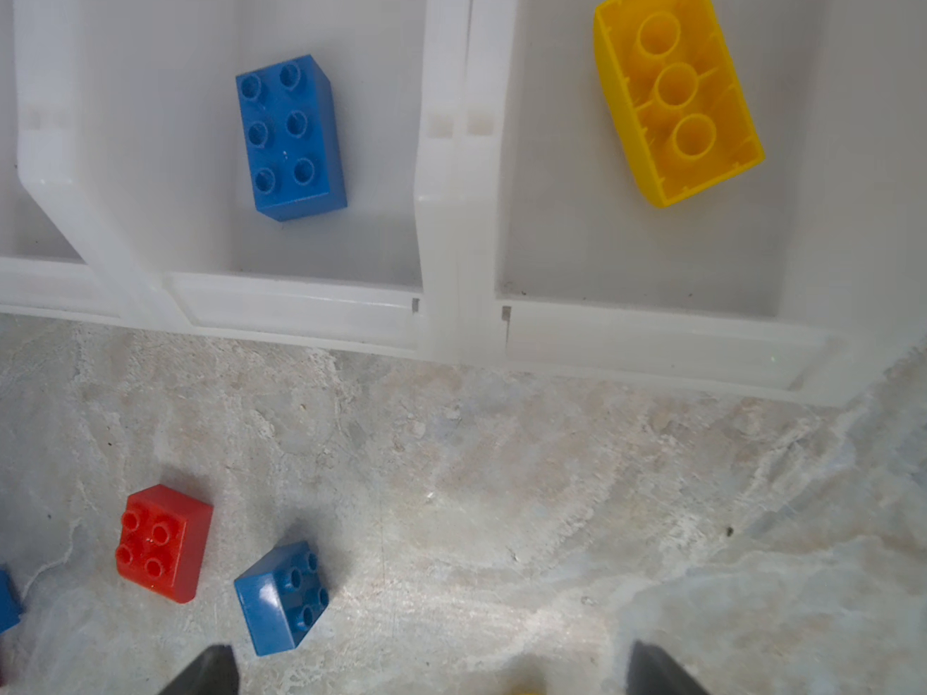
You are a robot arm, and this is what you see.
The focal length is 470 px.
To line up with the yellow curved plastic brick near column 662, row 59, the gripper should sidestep right.
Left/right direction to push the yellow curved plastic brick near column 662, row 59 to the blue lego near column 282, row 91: left.
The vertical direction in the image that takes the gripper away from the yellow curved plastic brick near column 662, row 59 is down.
